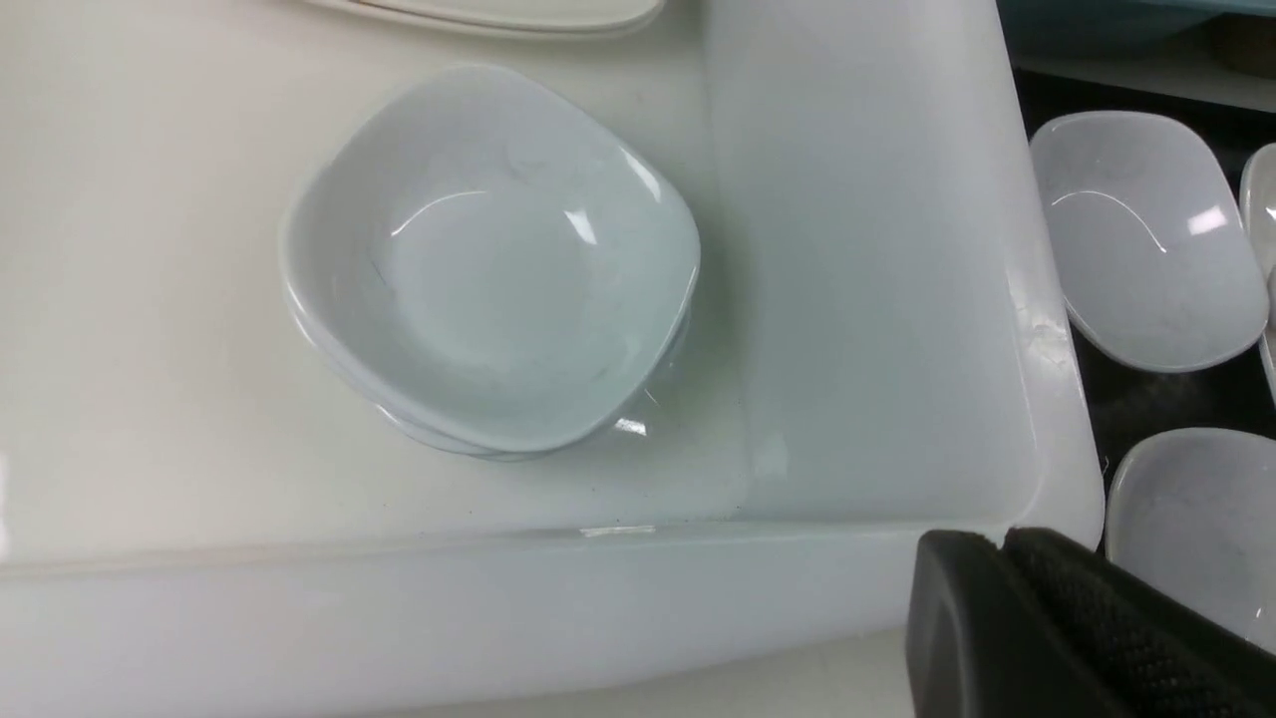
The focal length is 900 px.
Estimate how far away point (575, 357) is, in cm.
31.3
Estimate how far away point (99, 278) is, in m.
0.31
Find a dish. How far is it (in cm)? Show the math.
Position in the image: (1153, 255)
Endpoints: (1120, 111), (1184, 371)
Span in the image = sqrt((1184 - 1120)^2 + (371 - 111)^2) = 268 px
Actual span ≈ 12.6 cm
Distance = focal length * actual span / span in the image = 900 * 12.6 / 268 = 42.3 cm
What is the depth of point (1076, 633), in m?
0.09
